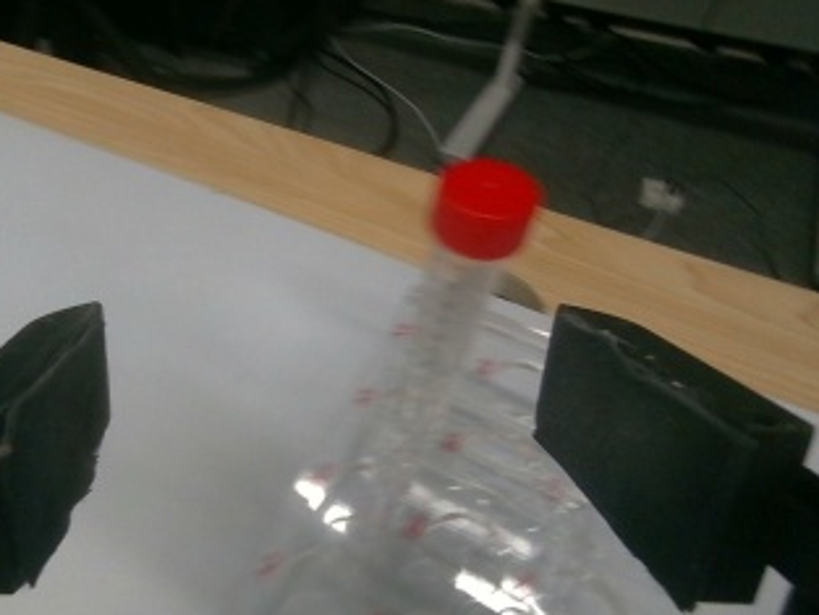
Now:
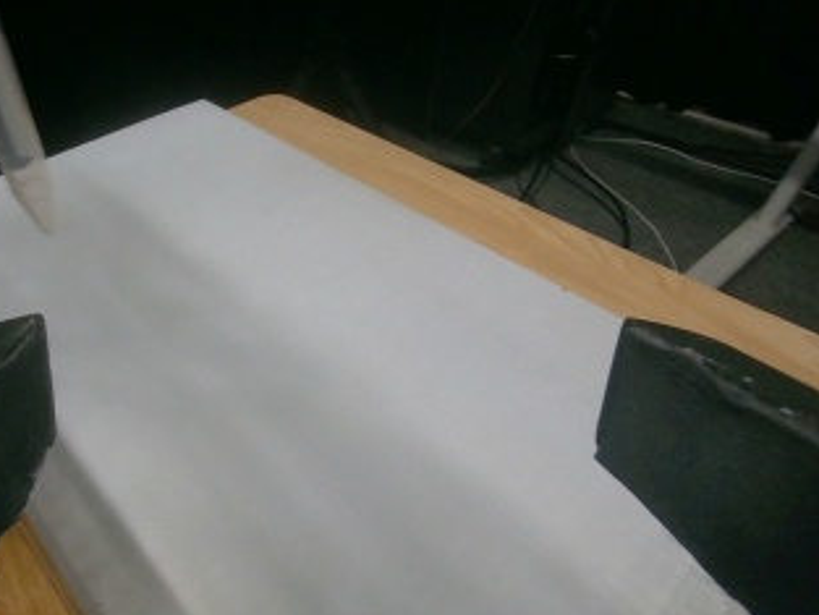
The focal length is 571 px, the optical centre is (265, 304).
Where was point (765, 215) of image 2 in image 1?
[500, 79]
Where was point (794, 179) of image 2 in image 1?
[514, 41]
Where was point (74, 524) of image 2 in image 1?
out of view
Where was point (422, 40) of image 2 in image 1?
out of view
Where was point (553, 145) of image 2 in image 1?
[312, 40]
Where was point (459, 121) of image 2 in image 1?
[214, 29]
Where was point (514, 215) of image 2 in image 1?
[186, 118]
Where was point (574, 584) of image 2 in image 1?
[195, 557]
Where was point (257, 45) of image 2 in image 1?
out of view
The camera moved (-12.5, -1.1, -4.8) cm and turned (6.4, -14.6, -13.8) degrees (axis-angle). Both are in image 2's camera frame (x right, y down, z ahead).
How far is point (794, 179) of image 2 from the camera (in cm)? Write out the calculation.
Same point in image 1: (514, 41)
Lens distortion: small
Corrected for the turn = (514, 41) rotated by (-6.4, 14.6, 13.8) degrees = (756, 169)
Parallax in x = 756 - 794 = -38 px
Pixels from centre = 756 - 265 = 491 px
Depth = (focal length · move right - pixels from centre · move ahead) / parallax = (571 · (-12.5) - 491 · (-4.8)) / (-38) = (-7137.5 - (-2356.8)) / (-38) = -4780.7 / (-38) = 125.8 cm
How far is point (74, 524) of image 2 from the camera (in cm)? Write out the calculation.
Same point in image 1: out of view, so can't triangulate
Depth by eye ≈ 26.1 cm
